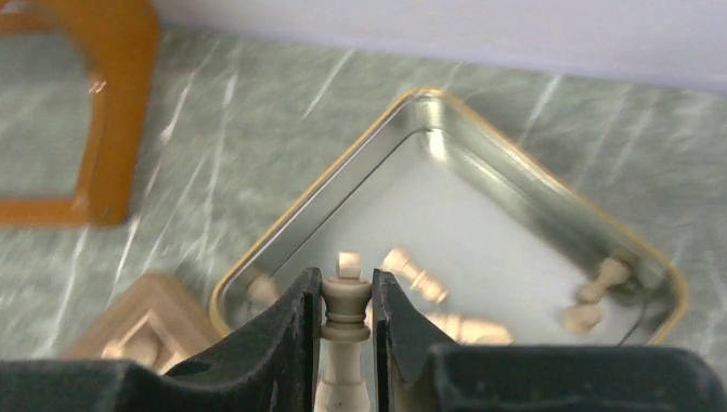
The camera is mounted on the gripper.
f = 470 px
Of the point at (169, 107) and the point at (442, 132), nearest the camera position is the point at (442, 132).
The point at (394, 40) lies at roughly 0.349 m from the camera.
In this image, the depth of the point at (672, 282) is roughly 0.224 m.
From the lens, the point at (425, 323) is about 0.097 m away.
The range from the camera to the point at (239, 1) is 0.356 m.
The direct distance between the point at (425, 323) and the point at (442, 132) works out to 0.234 m.
